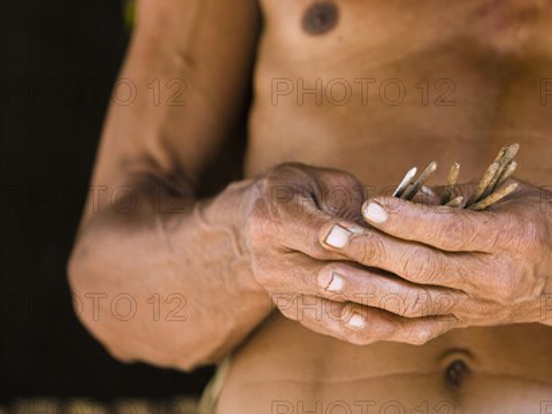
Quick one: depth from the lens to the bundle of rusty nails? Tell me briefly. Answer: I'd say 1075 mm.
